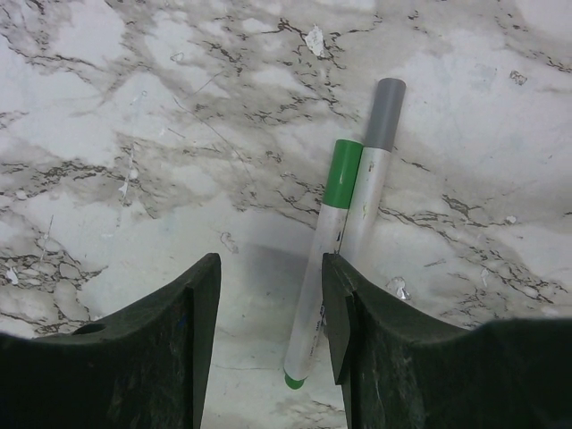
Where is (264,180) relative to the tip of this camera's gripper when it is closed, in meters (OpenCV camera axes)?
(-0.005, -0.036, 0.022)

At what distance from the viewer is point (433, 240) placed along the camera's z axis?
0.543 feet

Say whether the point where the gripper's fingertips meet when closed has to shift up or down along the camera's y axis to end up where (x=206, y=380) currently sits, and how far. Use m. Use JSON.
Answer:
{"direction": "down", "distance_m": 0.036}

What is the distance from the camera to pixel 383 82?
15.3 centimetres

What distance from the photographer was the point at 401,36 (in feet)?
0.51

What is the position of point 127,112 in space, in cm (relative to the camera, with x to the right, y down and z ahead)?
(-8.0, -5.2, 17.5)

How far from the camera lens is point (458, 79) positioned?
155mm

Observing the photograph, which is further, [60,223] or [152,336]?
[60,223]

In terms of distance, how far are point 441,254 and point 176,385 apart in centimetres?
13.1

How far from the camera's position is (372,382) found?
0.07 meters

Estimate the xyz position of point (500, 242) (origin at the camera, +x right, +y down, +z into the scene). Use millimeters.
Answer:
(99, 12, 162)

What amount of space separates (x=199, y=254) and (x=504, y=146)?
153 millimetres

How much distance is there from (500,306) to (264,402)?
129mm

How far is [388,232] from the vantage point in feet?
0.55

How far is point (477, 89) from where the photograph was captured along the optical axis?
0.509 feet

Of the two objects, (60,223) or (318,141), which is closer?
(318,141)

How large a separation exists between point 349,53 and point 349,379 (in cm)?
13.5

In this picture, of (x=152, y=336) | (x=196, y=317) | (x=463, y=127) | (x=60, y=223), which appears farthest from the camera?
(x=60, y=223)

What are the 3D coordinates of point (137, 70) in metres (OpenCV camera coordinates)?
(-0.074, -0.072, 0.172)

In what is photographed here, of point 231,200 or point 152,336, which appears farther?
point 231,200

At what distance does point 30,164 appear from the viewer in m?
0.18

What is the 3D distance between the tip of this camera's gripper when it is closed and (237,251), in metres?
0.03

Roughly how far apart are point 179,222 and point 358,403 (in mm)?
127

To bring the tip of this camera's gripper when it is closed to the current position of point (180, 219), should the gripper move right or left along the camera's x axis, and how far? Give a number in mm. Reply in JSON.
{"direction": "left", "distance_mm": 48}

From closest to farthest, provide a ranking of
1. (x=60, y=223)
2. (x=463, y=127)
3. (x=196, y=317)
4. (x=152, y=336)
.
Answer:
(x=152, y=336) → (x=196, y=317) → (x=463, y=127) → (x=60, y=223)

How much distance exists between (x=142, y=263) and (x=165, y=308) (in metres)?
0.11

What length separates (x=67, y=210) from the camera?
186 millimetres
